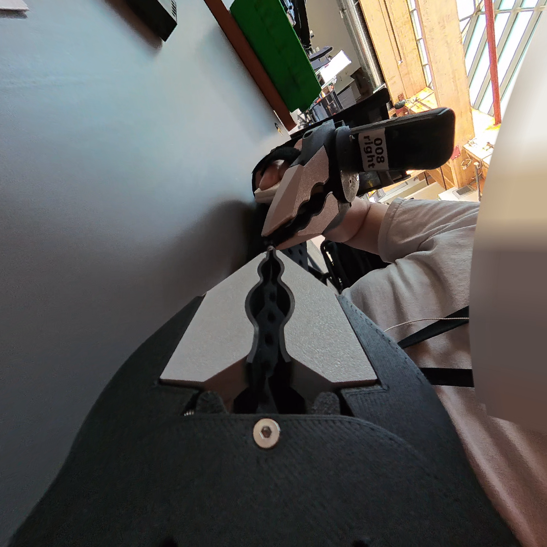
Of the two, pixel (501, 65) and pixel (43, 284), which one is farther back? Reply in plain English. It would be pixel (501, 65).
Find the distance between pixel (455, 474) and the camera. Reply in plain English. Its depth is about 47 mm.
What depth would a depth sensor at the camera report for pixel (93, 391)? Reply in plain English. That's 100 mm.
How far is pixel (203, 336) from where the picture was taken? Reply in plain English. Estimated at 78 mm.
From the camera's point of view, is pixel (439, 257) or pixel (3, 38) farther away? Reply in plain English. Pixel (439, 257), I'd say.
